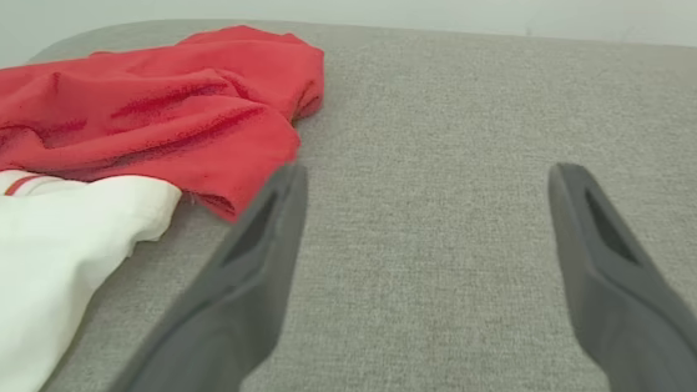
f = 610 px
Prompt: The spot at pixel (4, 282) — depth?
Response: 216 millimeters.

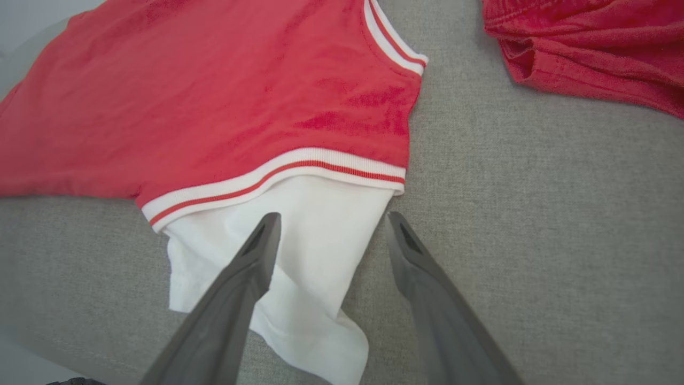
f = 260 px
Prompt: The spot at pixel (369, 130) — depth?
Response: 147 millimeters.

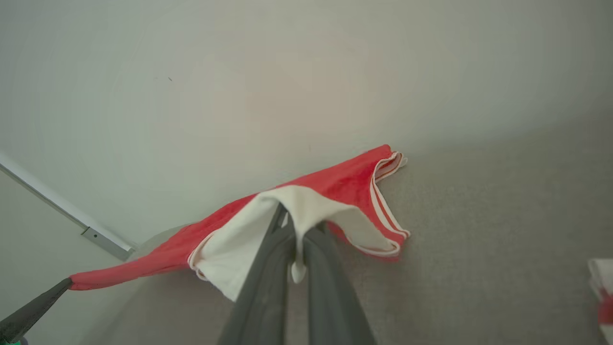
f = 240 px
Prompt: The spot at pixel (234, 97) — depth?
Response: 459 millimeters.

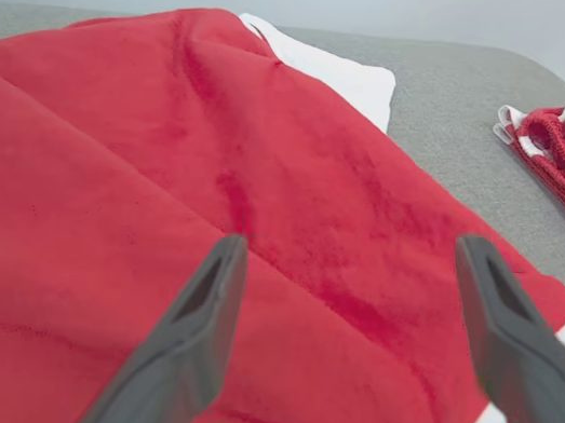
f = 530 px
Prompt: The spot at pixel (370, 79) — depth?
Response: 380 millimeters.

